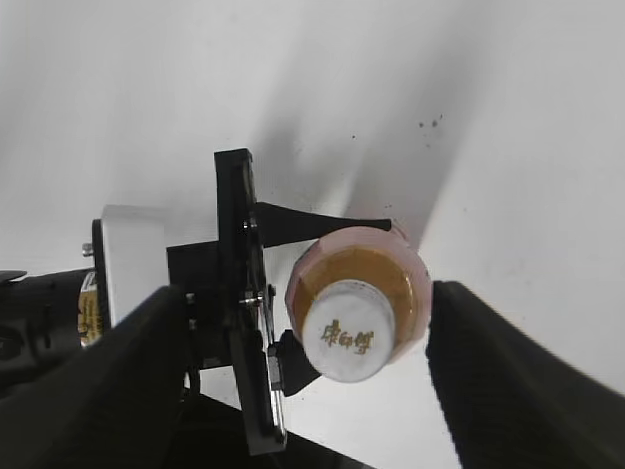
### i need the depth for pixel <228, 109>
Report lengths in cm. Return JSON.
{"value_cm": 38.1}

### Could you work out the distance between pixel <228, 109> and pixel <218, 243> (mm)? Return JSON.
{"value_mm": 168}

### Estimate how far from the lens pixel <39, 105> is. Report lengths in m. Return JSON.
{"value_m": 0.408}

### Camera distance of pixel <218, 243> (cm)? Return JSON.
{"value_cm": 24.8}

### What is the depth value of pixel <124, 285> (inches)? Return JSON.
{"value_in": 7.1}

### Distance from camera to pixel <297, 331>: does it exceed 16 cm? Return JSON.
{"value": true}

